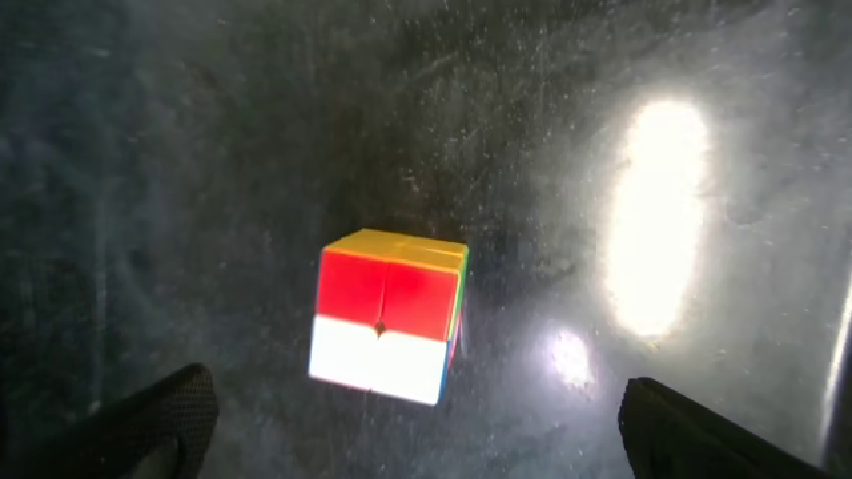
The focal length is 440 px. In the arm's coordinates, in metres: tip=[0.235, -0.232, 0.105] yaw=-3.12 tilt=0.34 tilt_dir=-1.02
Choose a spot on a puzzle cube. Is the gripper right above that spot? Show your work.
Puzzle cube: at (392, 274)
Spot straight below the gripper: (456, 296)
Gap right in the picture ≈ -0.024 m
Gap up in the picture ≈ 0.007 m
Picture right, in the arm's axes = (cos(yaw), sin(yaw)) = (cos(-3.12), sin(-3.12)) = (-1.000, -0.022)
Picture up, in the arm's axes = (-sin(yaw), cos(yaw)) = (0.022, -1.000)
Move = gap right × picture right + gap up × picture up = -0.024 × (-1.000, -0.022) + 0.007 × (0.022, -1.000) = (0.024, -0.006) m
Goal = tip + move = (0.235, -0.232) + (0.024, -0.006) = (0.259, -0.238) m
Distance to move = √(0.024² + (-0.006)²) = 0.025 m
Lined up (within 0.02 m)? 0.025 ≥ 0.02, so no
